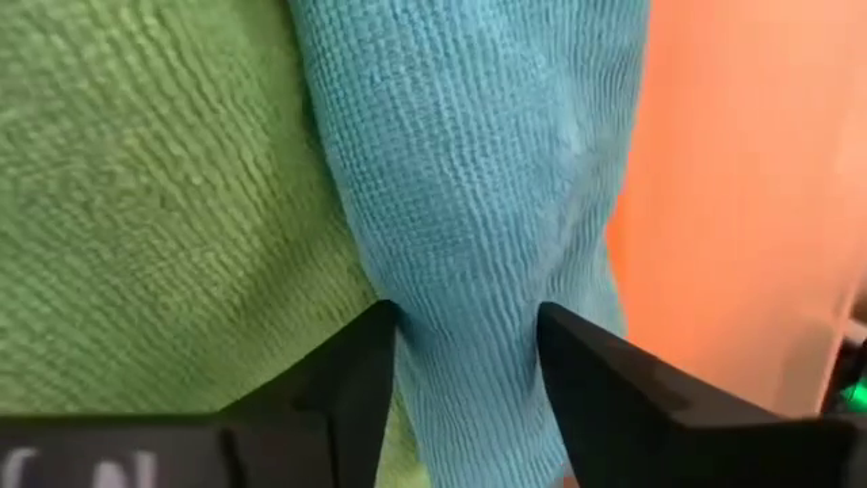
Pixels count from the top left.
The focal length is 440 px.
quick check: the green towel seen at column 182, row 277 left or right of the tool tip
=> left
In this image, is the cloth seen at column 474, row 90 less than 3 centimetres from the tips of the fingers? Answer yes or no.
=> no
